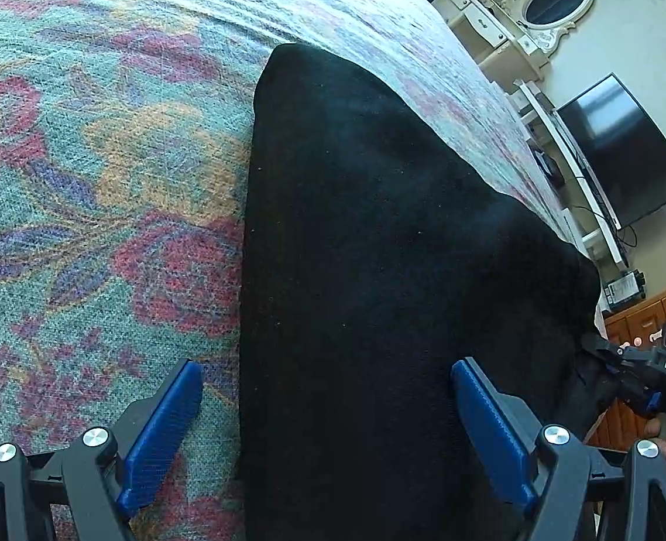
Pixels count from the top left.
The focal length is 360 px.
Comparing the point at 505,14 and the point at 101,109, the more distant object is the point at 505,14.
The camera depth at the point at 318,465 is 0.09 m.
Seen from the camera, the point at 532,60 lies at a depth of 1.96 m.
